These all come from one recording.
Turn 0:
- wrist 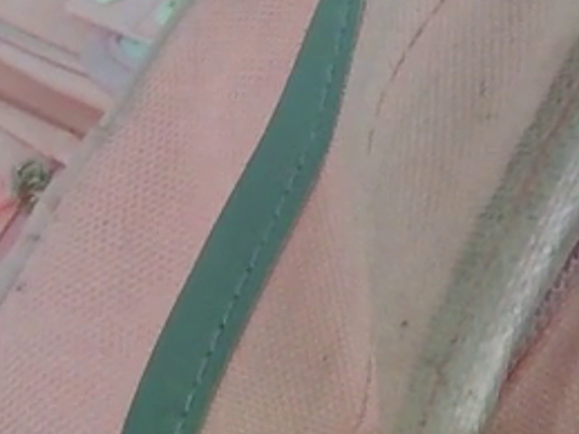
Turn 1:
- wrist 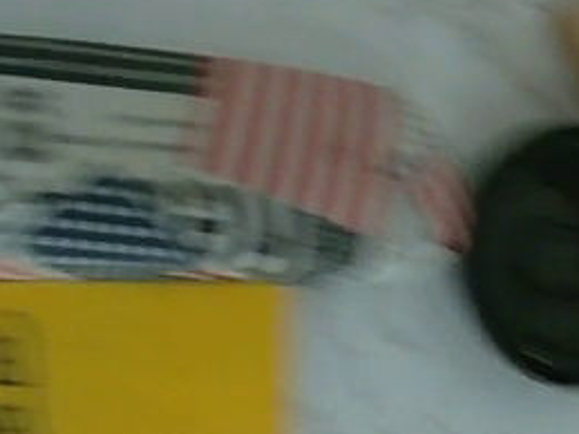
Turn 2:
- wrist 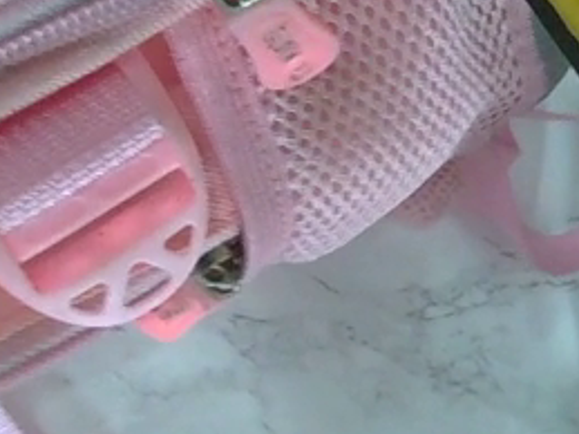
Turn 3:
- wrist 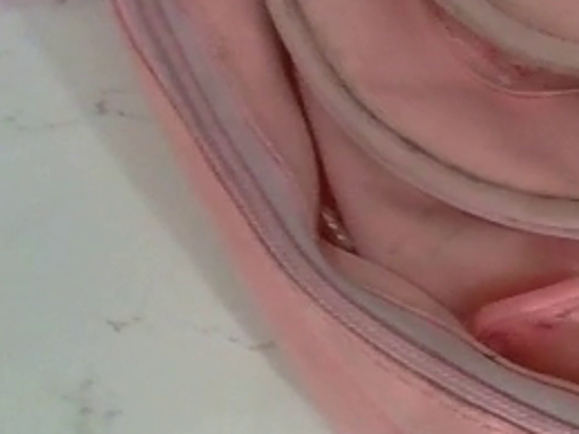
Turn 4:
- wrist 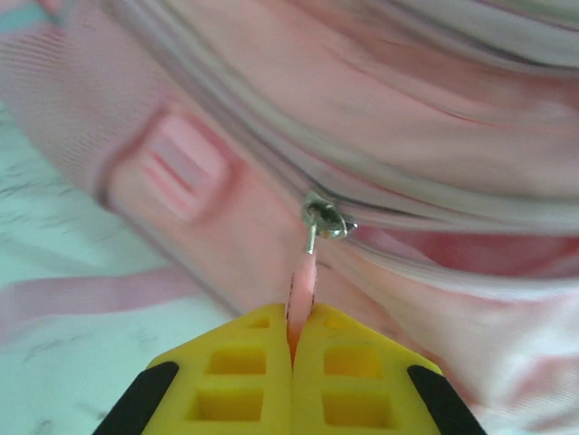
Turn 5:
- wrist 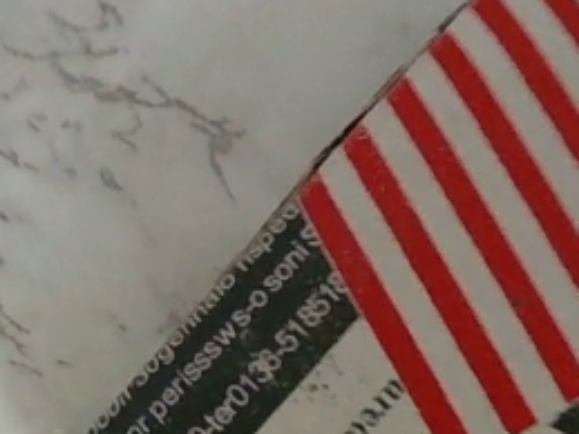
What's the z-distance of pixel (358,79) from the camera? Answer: about 13.5 cm
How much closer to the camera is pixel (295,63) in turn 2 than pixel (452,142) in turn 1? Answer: 15.6 cm
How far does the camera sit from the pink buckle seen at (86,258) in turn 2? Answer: about 12.4 cm
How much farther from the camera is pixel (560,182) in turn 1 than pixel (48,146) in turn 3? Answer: 8.0 cm
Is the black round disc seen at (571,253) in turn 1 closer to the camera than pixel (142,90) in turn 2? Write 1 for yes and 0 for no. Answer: 0
